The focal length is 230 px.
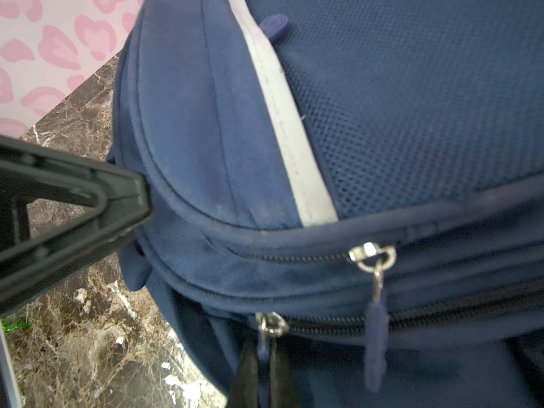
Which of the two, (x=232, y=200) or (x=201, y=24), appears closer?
(x=232, y=200)

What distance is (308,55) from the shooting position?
93 millimetres

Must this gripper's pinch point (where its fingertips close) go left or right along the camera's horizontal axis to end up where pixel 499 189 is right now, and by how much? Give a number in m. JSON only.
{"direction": "right", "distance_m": 0.062}

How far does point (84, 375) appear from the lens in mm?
187

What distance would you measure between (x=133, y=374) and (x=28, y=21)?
1.617ft

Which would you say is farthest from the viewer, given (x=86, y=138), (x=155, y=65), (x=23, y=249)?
(x=86, y=138)

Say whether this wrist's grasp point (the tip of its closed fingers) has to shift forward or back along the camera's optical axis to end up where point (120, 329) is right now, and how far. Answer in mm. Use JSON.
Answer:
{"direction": "forward", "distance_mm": 102}

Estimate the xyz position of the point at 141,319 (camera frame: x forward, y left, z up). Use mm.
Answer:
(196, 115, -95)

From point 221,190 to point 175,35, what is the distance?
8.7 cm

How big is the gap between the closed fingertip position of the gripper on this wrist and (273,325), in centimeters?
1.3

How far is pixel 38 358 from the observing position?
199 millimetres

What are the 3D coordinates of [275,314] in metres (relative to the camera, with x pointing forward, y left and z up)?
(0.086, -0.001, -0.039)

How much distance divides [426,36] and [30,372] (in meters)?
0.356

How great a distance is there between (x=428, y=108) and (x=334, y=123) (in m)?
0.028

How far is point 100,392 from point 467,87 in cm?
28.8

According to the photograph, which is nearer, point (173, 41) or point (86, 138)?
point (173, 41)

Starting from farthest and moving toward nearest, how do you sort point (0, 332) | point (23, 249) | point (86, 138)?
point (86, 138), point (0, 332), point (23, 249)

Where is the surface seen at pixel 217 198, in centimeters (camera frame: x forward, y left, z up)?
(7.6, 1.8, 0.2)

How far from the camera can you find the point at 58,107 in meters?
0.339

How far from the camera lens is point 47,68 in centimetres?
37.2

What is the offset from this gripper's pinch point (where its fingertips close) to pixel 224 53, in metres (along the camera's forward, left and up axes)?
(0.004, 0.015, 0.112)

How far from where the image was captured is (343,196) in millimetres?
66

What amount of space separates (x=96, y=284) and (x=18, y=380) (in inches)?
3.82

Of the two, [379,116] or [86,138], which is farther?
[86,138]

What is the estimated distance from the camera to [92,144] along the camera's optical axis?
0.293 metres

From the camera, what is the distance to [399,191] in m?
0.063

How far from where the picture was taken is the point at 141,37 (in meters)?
0.114
